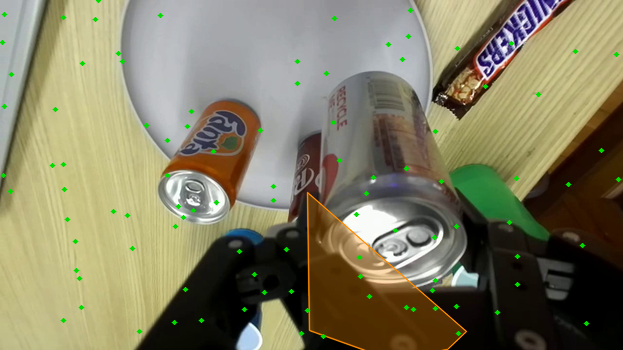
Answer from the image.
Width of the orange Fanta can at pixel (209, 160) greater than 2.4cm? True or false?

True.

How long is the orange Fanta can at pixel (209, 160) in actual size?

About 11.5cm.

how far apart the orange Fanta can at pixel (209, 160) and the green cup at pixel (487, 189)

About 24.0cm.

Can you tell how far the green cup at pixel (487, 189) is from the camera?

About 31.8cm.

